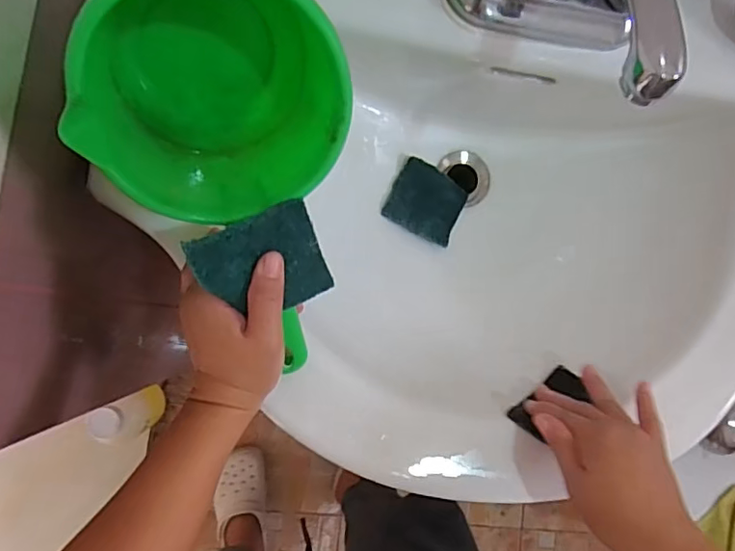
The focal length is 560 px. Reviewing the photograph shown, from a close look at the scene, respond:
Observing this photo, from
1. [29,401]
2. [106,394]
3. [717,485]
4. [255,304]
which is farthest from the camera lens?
[717,485]

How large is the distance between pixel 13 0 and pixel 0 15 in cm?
1.6

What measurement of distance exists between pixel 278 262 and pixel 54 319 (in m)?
0.175

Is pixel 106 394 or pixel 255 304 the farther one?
pixel 106 394

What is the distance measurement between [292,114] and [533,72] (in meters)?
0.210

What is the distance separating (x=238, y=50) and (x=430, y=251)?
260mm

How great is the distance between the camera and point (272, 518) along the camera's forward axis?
113.1 centimetres

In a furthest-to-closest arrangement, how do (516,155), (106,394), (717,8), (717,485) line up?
(717,485) > (516,155) > (106,394) > (717,8)

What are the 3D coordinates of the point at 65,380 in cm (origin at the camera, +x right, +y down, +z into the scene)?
(-23.4, 8.2, 43.9)

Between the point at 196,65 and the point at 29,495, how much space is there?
1117 millimetres

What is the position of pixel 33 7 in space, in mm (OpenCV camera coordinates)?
(-186, -149, 314)

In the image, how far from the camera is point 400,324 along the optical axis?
1.685ft

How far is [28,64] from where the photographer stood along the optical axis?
1.048 ft

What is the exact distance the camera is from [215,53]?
391 mm

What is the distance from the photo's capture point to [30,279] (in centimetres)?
35.4

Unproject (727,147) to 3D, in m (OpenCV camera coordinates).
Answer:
(0.311, -0.110, 0.474)

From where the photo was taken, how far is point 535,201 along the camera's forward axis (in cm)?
58.2

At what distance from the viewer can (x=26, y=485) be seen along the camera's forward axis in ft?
3.744

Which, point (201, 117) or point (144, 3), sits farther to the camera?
point (201, 117)

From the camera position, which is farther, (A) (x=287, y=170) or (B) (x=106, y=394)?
(B) (x=106, y=394)

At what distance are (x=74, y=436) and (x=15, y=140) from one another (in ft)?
3.529

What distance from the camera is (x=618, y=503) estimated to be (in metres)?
0.346

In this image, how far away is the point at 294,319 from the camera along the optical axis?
383 millimetres
